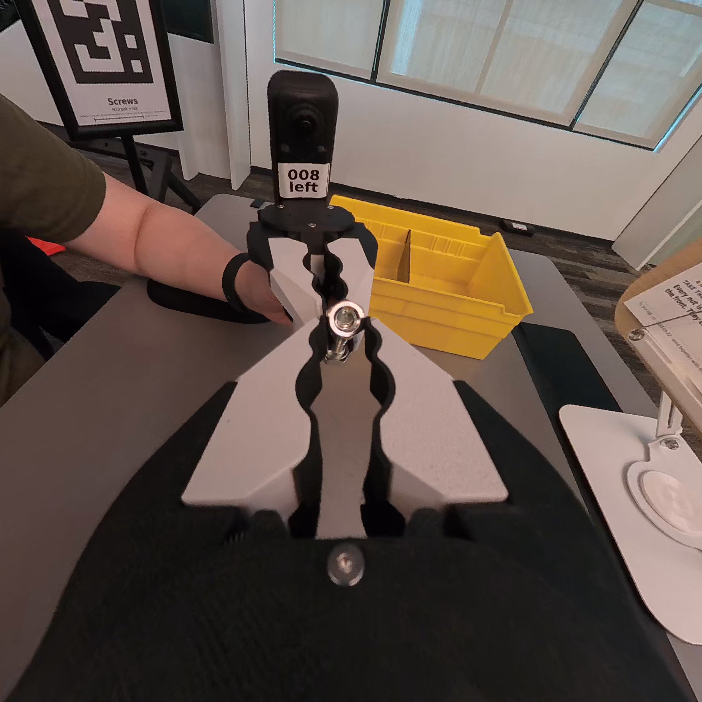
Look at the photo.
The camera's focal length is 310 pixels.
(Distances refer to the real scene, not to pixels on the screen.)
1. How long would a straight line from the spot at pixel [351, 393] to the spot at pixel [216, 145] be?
~2.69 m
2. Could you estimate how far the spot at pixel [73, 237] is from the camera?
~0.35 m
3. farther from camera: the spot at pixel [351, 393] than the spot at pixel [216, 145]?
nope
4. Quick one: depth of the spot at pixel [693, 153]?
~2.35 m
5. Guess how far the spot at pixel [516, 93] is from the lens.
~2.26 m
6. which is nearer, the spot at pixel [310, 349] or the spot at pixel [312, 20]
the spot at pixel [310, 349]
